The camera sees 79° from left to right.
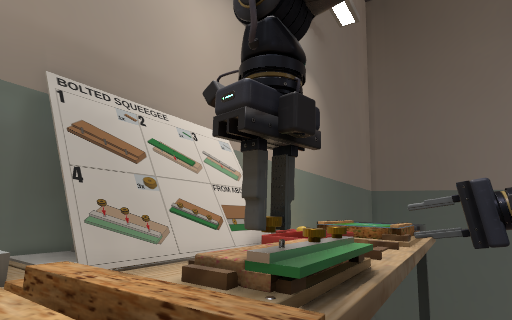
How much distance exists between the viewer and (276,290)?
0.24 m

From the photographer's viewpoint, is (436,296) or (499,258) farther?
(436,296)

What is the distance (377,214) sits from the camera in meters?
2.32

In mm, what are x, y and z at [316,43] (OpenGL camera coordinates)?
(304, 585, -1553)

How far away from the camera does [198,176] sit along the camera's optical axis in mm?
591

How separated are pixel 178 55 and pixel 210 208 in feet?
1.30

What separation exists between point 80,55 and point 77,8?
0.08 metres

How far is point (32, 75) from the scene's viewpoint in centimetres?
47.7

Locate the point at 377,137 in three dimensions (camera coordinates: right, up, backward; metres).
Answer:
(0.945, 0.175, -2.406)

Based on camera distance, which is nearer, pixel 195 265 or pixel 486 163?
pixel 195 265

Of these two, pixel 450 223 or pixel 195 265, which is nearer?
pixel 195 265

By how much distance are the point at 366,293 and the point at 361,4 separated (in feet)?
8.86

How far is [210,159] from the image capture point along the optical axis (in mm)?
662

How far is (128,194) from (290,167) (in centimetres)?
24.8

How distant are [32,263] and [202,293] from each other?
0.33 metres

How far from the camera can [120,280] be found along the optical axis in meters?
0.19

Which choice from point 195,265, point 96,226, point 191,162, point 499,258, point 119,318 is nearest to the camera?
point 119,318

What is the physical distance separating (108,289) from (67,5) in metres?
0.54

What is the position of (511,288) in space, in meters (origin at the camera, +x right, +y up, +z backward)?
(1.531, -0.770, -1.853)

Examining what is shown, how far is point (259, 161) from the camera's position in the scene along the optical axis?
0.28m

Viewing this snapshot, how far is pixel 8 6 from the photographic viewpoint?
45.6 cm

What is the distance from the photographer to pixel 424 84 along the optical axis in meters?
2.28

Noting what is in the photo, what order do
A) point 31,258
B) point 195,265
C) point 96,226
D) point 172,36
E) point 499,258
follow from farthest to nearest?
point 499,258, point 172,36, point 31,258, point 96,226, point 195,265
